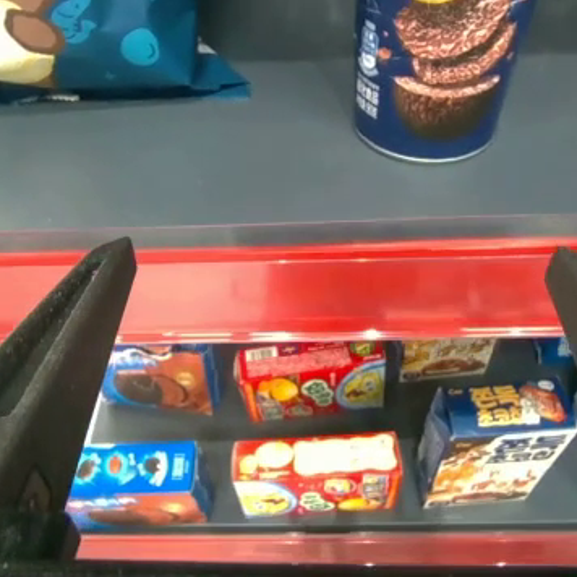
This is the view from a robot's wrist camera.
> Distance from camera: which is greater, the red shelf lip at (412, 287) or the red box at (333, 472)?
the red box
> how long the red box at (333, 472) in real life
147 mm
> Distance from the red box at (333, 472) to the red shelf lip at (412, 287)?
301 mm
